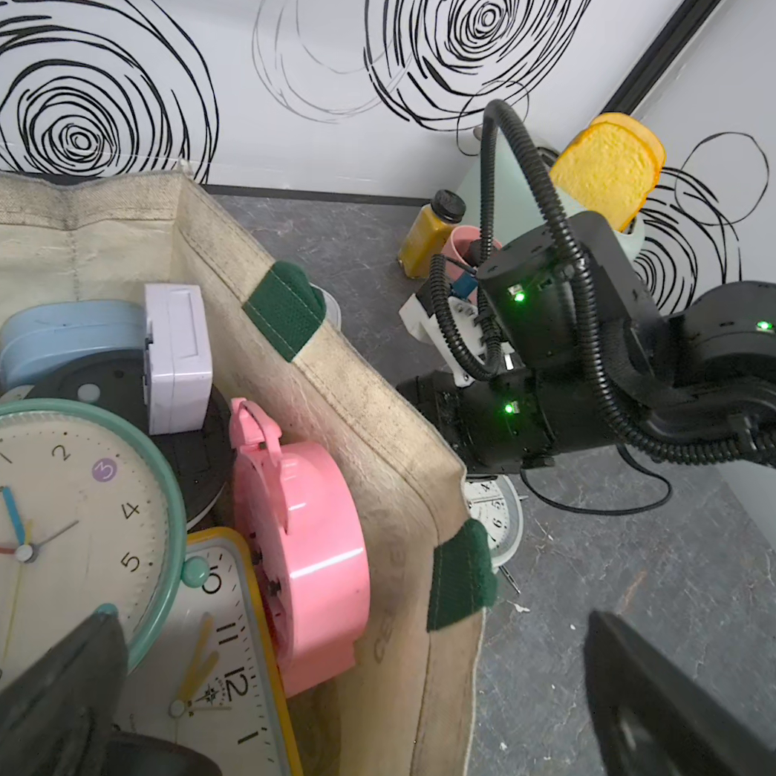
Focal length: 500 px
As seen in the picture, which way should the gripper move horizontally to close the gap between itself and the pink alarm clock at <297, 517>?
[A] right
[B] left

B

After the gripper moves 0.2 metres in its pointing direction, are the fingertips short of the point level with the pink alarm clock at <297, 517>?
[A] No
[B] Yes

A

